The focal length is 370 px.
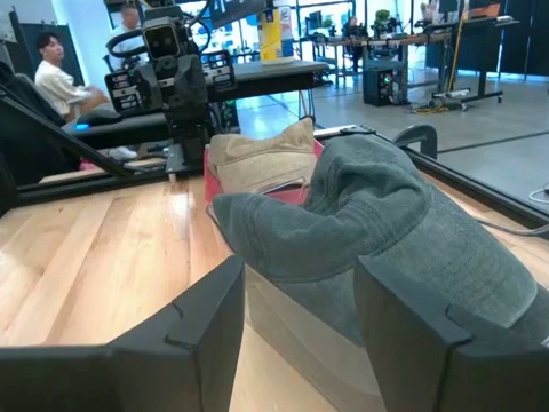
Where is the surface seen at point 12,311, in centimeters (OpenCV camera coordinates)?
(-28.1, 11.3, 38.9)

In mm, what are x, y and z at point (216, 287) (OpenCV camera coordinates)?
(-13, 18, 80)

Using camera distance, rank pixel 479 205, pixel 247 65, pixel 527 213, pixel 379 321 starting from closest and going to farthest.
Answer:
pixel 379 321 < pixel 527 213 < pixel 479 205 < pixel 247 65

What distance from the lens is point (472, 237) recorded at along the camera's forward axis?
23.2 cm

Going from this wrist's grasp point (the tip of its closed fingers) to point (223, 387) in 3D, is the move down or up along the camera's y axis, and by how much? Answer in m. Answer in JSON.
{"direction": "down", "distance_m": 0.018}

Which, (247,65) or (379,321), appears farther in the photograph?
(247,65)

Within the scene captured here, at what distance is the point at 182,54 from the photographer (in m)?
0.543

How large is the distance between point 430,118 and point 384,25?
1.390m

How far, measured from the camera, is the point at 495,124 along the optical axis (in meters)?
3.606

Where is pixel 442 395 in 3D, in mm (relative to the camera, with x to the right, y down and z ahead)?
(29, 33, 64)

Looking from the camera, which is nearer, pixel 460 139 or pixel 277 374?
pixel 277 374

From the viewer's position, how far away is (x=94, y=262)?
46.6 cm

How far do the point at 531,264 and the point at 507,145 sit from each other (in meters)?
3.168

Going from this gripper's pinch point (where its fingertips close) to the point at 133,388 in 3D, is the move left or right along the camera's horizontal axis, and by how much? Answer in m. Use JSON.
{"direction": "left", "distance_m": 0.022}

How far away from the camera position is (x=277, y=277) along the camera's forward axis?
0.843ft

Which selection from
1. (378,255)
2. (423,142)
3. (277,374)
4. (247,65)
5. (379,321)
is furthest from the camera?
(247,65)

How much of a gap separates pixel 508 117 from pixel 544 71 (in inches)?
56.39

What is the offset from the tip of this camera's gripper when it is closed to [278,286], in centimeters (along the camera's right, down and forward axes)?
(-0.6, 3.6, 14.6)

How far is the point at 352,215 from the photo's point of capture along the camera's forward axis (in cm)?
24.2

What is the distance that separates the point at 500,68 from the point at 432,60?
3.261 feet

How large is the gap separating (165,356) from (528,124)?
426.6 centimetres

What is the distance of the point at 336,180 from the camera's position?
0.295 m

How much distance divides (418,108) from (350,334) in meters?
4.514

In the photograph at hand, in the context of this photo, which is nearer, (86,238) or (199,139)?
(86,238)

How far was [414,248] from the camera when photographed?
0.228 meters

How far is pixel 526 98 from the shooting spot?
433.0 cm

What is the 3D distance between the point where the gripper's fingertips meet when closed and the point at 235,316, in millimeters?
31
